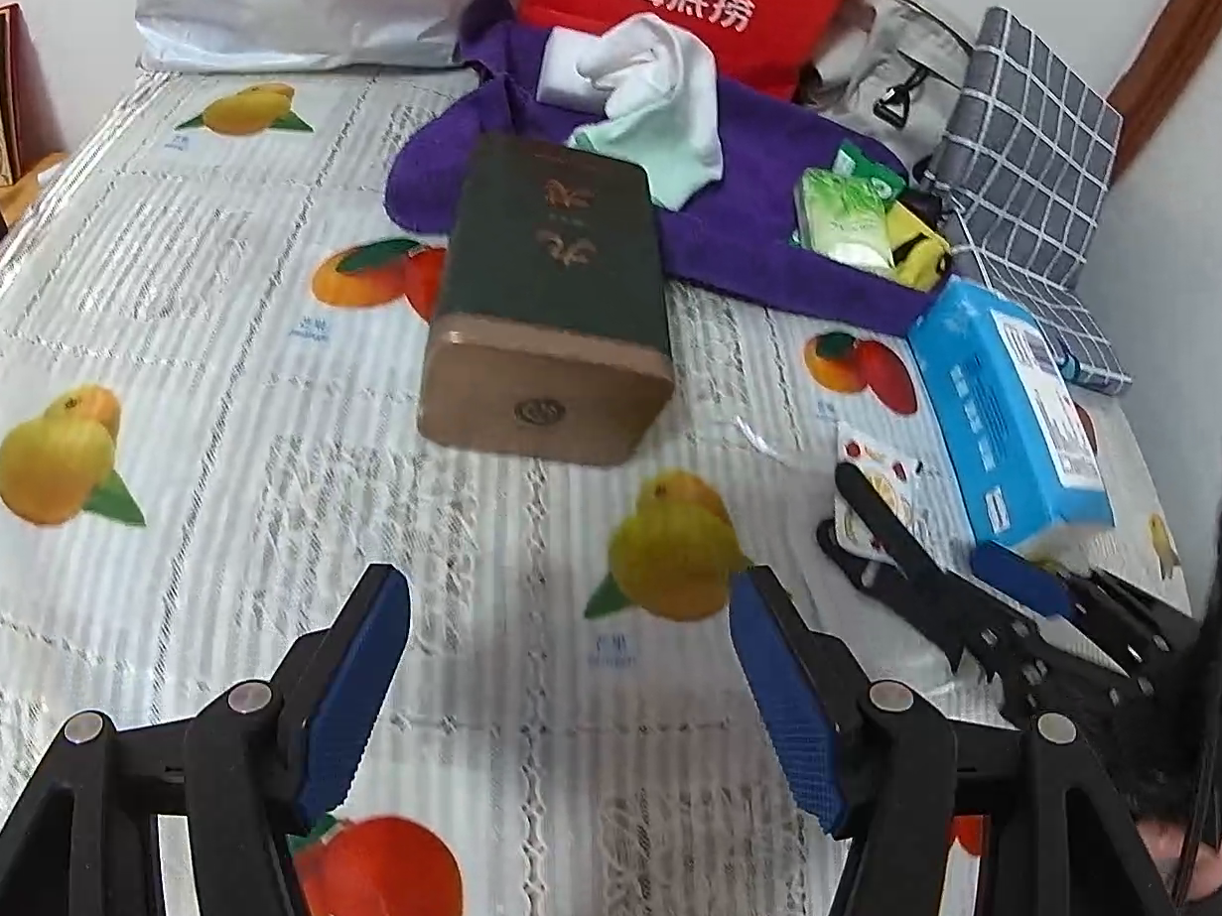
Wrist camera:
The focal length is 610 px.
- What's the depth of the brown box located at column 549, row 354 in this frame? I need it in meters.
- Roughly 0.183 m from the viewpoint.
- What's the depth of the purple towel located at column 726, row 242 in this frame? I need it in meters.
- Roughly 0.286 m from the viewpoint.
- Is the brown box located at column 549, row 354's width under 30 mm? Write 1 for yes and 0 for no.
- 0
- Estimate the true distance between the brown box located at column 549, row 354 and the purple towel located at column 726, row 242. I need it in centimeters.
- Just about 14.9 cm.
